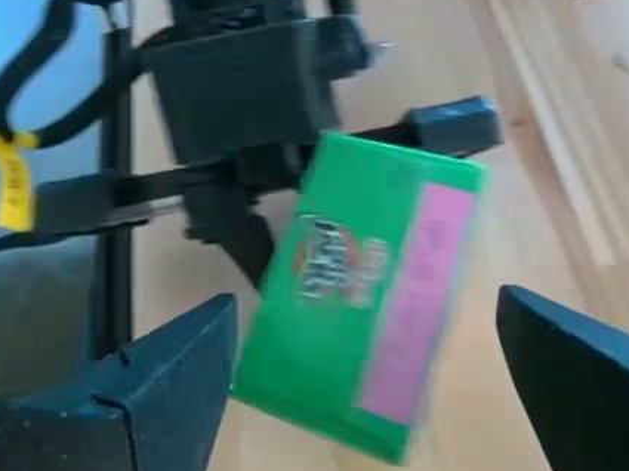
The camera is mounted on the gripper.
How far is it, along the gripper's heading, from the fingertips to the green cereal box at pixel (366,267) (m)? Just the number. 0.009
